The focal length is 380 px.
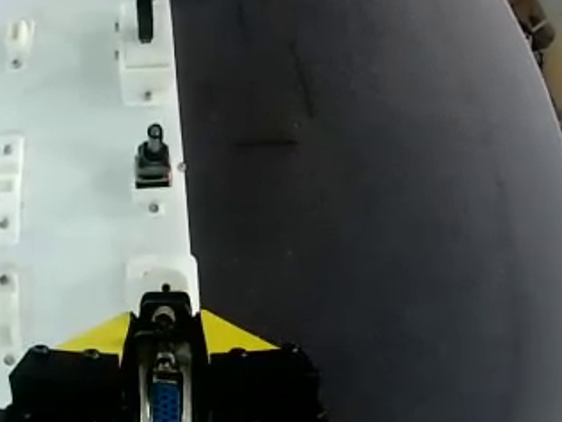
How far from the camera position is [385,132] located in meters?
0.251

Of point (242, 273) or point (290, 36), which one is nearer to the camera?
point (242, 273)

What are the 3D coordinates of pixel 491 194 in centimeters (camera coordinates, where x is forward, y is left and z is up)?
(28.3, -18.1, 0.9)

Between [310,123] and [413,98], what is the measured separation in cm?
9.8

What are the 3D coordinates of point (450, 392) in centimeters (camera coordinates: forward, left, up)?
(23.8, -13.4, -13.3)

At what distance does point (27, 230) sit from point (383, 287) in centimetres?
20.6

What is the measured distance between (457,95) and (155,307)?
29.7 cm

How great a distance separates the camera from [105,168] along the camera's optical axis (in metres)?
0.176

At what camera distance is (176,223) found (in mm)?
184

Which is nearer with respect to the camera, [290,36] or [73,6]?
[73,6]

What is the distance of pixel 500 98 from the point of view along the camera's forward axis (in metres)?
0.319

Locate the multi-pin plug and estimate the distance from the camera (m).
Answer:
[164,399], 0.091 m

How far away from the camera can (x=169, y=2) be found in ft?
0.704

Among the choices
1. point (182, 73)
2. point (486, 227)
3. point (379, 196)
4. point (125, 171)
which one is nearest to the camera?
point (125, 171)

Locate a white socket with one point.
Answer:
(162, 282)

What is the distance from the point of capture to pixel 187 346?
0.098 metres

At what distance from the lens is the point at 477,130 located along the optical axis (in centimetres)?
29.2

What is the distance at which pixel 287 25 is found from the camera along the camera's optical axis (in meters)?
0.242

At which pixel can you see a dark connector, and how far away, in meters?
(152, 159), 0.159 meters

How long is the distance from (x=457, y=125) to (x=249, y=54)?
18.0 cm
